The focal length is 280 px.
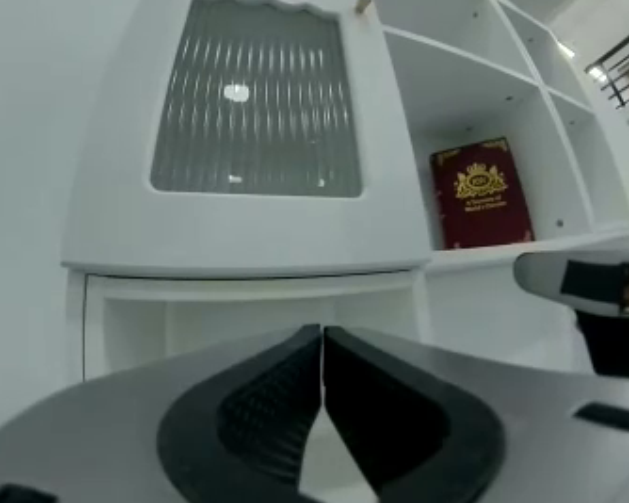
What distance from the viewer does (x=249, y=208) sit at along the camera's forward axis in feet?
0.691

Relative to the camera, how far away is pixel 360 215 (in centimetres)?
23.3

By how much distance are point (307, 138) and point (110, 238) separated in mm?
180

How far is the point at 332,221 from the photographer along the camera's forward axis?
226 millimetres

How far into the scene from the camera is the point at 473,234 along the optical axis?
498mm

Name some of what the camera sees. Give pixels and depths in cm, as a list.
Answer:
- ribbed door (257,100): 23.5 cm

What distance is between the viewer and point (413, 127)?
1.875ft

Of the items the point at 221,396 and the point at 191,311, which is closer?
the point at 221,396

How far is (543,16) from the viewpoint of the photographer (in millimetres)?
3172

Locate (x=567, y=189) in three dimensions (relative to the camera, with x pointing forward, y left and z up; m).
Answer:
(0.414, -0.470, 0.091)

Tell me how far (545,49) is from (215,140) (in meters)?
0.993

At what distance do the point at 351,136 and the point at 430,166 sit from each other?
0.376 meters

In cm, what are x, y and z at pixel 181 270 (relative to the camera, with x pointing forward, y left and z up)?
(19.3, 9.3, -1.6)

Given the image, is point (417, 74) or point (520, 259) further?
point (417, 74)

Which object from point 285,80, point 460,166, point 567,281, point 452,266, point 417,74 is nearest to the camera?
point 567,281

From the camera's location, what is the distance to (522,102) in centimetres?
45.6

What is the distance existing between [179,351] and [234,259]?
0.287m

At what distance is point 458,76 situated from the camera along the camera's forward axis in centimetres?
40.5
